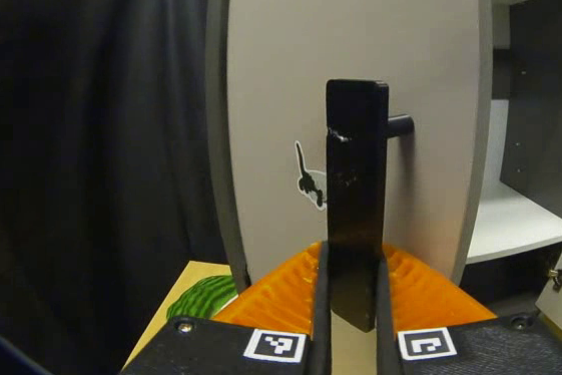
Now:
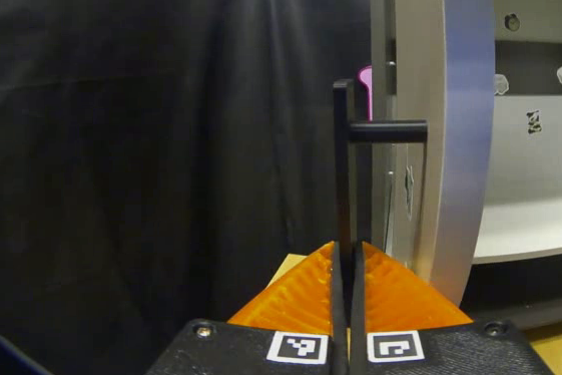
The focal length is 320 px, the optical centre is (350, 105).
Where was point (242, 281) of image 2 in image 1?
[146, 284]
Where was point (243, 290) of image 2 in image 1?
[150, 293]
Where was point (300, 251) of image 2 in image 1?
[201, 257]
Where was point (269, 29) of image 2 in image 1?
[166, 32]
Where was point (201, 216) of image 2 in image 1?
[96, 224]
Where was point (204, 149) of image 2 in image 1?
[95, 156]
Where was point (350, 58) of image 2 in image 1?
hidden
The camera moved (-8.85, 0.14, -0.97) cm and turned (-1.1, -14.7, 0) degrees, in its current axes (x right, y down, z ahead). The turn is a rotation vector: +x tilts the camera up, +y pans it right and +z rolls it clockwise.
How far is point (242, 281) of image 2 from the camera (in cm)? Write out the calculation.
In image 1: (146, 284)
Lens distortion: too large to triangulate
Depth ~ 86.1 cm
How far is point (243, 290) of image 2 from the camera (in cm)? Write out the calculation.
In image 1: (150, 293)
Lens distortion: too large to triangulate
Depth ~ 85.5 cm
